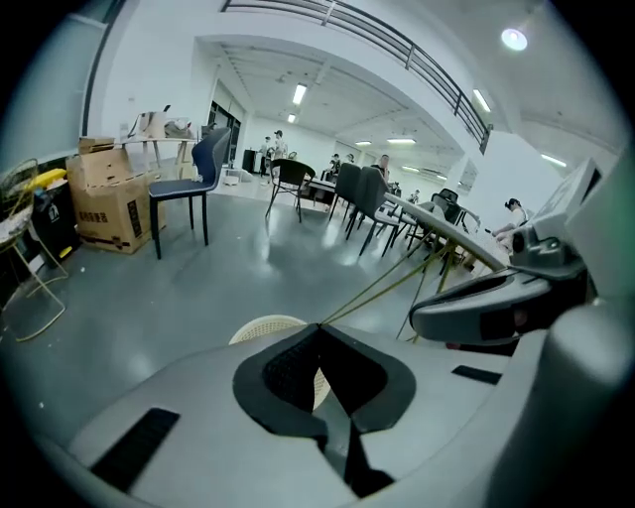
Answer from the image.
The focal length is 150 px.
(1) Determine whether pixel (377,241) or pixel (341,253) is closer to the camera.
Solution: pixel (341,253)
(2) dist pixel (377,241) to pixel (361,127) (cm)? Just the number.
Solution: 444
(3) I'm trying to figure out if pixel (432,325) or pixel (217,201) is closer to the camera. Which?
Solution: pixel (432,325)
